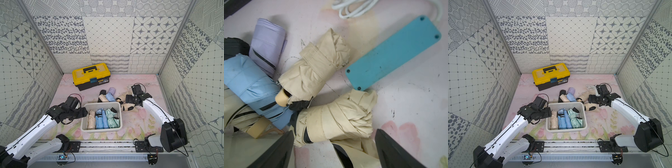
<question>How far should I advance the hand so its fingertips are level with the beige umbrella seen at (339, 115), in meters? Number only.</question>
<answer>0.053</answer>
